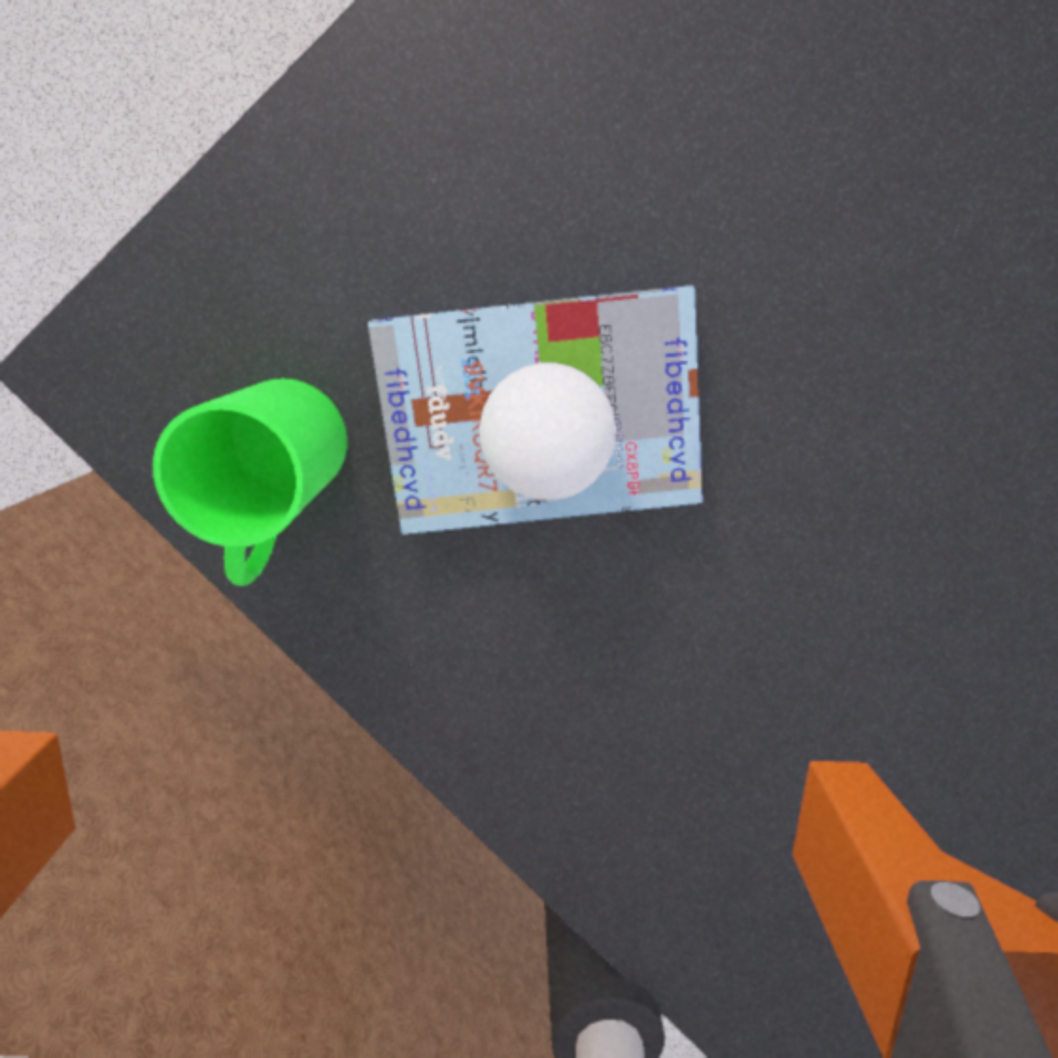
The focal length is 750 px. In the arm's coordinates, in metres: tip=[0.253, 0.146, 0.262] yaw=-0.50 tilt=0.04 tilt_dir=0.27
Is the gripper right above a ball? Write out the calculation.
Ball: at (546, 431)
Spot straight below the gripper: (490, 437)
Gap right in the picture ≈ 0.028 m
Gap up in the picture ≈ 0.006 m
Picture right, in the arm's axes = (cos(yaw), sin(yaw)) = (cos(-0.50), sin(-0.50)) = (0.878, -0.479)
Picture up, in the arm's axes = (-sin(yaw), cos(yaw)) = (0.479, 0.878)
Move = gap right × picture right + gap up × picture up = 0.028 × (0.878, -0.479) + 0.006 × (0.479, 0.878) = (0.027, -0.008) m
Goal = tip + move = (0.253, 0.146) + (0.027, -0.008) = (0.280, 0.138) m
Distance to move = √(0.027² + (-0.008)²) = 0.028 m
Lined up (within 0.02 m)? 0.028 ≥ 0.02, so no
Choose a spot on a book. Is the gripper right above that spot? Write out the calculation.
Book: at (488, 344)
Spot straight below the gripper: (490, 437)
Gap right in the picture ≈ -0.004 m
Gap up in the picture ≈ 0.041 m
Picture right, in the arm's axes = (cos(yaw), sin(yaw)) = (cos(-0.50), sin(-0.50)) = (0.878, -0.479)
Picture up, in the arm's axes = (-sin(yaw), cos(yaw)) = (0.479, 0.878)
Move = gap right × picture right + gap up × picture up = -0.004 × (0.878, -0.479) + 0.041 × (0.479, 0.878) = (0.016, 0.038) m
Goal = tip + move = (0.253, 0.146) + (0.016, 0.038) = (0.269, 0.184) m
Distance to move = √(0.016² + 0.038²) = 0.041 m
Lined up (within 0.02 m)? 0.041 ≥ 0.02, so no
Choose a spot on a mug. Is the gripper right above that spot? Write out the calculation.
Mug: at (248, 467)
Spot straight below the gripper: (490, 437)
Gap right in the picture ≈ -0.151 m
Gap up in the picture ≈ -0.039 m
Picture right, in the arm's axes = (cos(yaw), sin(yaw)) = (cos(-0.50), sin(-0.50)) = (0.878, -0.479)
Picture up, in the arm's axes = (-sin(yaw), cos(yaw)) = (0.479, 0.878)
Move = gap right × picture right + gap up × picture up = -0.151 × (0.878, -0.479) + (-0.039) × (0.479, 0.878) = (-0.151, 0.038) m
Goal = tip + move = (0.253, 0.146) + (-0.151, 0.038) = (0.102, 0.184) m
Distance to move = √((-0.151)² + 0.038²) = 0.156 m
Lined up (within 0.02 m)? 0.156 ≥ 0.02, so no
